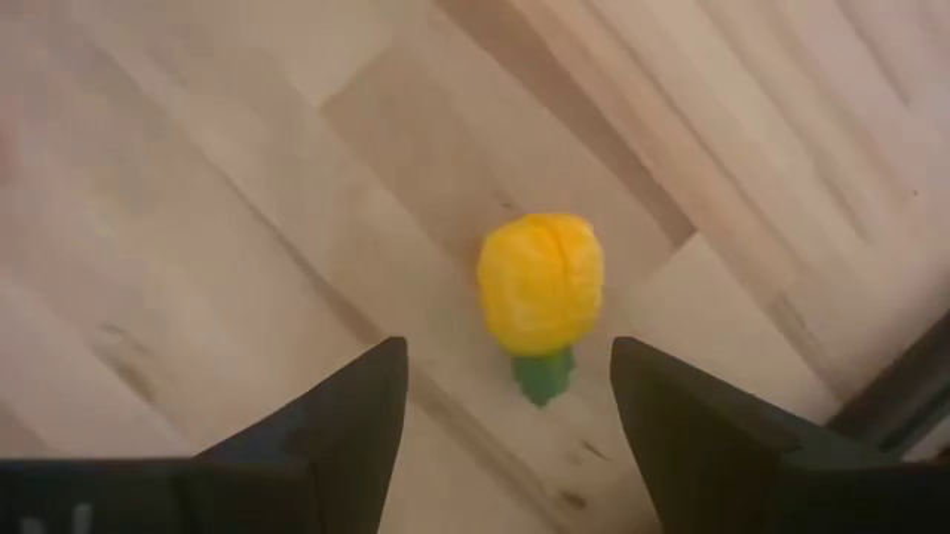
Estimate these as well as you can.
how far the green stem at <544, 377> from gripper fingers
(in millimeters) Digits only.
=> 90
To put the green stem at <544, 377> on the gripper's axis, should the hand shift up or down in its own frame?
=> down
